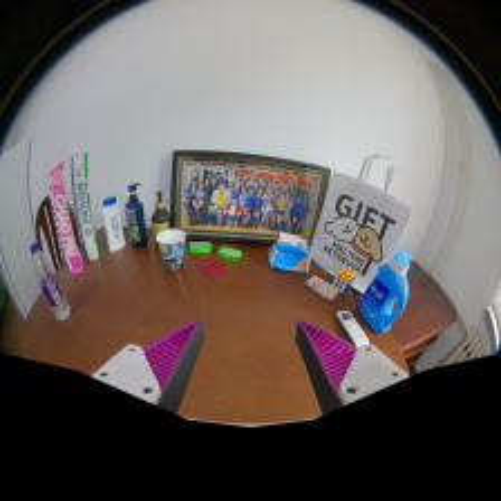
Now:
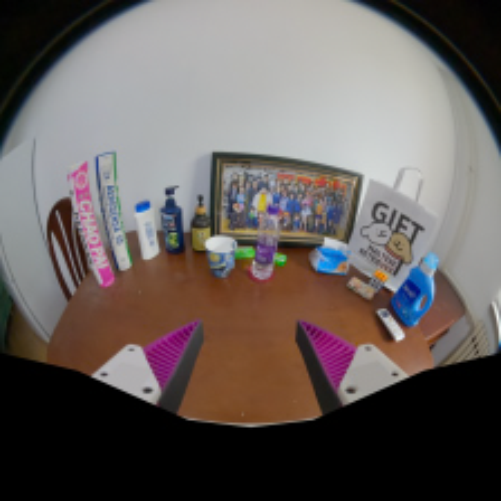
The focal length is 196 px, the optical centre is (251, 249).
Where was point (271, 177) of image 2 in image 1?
[231, 173]
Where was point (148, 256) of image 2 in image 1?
[114, 248]
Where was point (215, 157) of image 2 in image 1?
[176, 155]
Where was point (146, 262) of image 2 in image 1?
[112, 254]
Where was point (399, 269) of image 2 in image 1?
[367, 268]
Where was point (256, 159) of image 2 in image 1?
[216, 156]
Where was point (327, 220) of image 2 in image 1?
[291, 216]
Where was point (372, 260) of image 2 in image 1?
[337, 258]
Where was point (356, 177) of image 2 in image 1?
[324, 173]
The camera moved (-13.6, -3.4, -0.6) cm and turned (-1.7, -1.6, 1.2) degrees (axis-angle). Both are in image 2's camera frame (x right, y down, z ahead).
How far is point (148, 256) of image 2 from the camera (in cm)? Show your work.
In image 1: (114, 248)
Lens distortion: too large to triangulate
Estimated depth ≈ 61.8 cm
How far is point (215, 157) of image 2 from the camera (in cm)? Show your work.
In image 1: (176, 155)
Lens distortion: too large to triangulate
Estimated depth ≈ 61.0 cm
